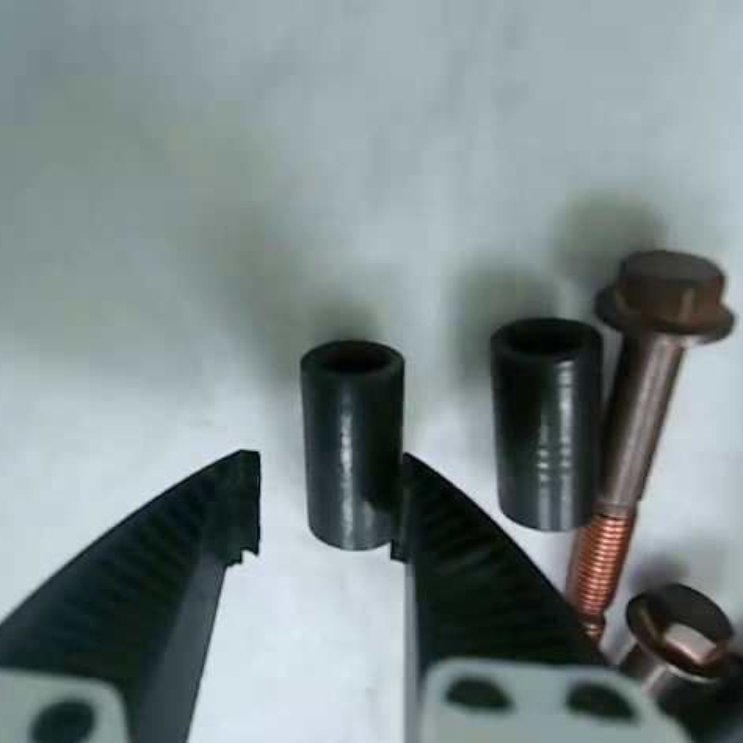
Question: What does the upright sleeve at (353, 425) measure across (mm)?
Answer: 17 millimeters

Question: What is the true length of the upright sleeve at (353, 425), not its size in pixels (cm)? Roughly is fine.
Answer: 4 centimeters

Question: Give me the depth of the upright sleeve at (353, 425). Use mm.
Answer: 117 millimeters

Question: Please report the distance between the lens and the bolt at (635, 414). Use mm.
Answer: 121 millimeters

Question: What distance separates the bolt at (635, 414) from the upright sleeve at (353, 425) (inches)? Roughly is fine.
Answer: 2 inches

